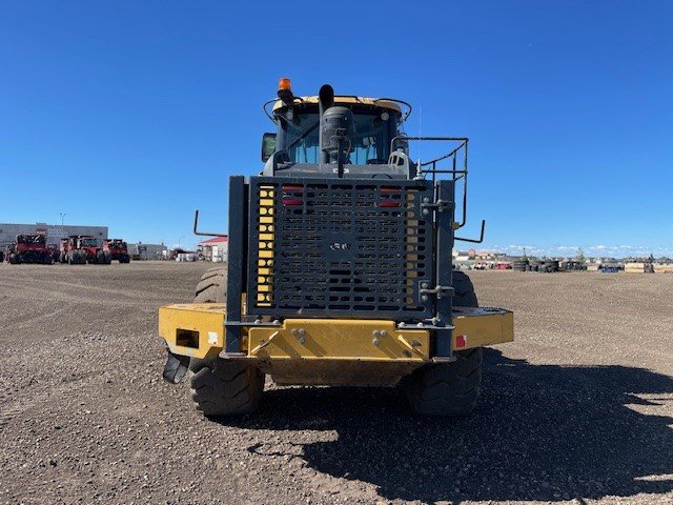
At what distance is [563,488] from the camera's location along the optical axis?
12.3ft

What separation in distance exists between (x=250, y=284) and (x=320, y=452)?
4.78 feet

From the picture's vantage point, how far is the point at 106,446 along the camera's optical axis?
431cm

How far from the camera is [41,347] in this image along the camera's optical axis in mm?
8078

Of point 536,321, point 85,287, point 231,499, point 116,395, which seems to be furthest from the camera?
point 85,287

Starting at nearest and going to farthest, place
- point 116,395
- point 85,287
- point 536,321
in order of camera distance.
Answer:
point 116,395, point 536,321, point 85,287

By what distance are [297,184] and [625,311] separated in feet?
45.8

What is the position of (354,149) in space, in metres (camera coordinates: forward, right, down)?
(5.85, 0.19, -1.05)

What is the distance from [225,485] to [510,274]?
45.5 m

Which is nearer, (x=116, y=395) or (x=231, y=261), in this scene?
(x=231, y=261)

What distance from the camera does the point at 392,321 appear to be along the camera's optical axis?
381cm

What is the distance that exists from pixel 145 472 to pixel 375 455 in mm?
1652

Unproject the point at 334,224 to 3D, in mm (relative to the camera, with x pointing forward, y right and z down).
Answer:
(3861, -11, -188)

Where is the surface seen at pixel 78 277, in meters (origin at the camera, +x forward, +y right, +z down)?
(23.50, -10.62, 1.02)

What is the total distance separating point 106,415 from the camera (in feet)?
16.5

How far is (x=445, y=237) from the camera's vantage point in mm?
3938

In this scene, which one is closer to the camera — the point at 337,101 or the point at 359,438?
the point at 359,438

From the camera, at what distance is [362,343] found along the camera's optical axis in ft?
12.2

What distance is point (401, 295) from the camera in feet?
12.7

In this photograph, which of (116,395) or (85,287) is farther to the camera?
(85,287)

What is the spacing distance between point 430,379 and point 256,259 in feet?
5.99

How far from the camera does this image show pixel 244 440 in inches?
178

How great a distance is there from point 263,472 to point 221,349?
0.89 meters
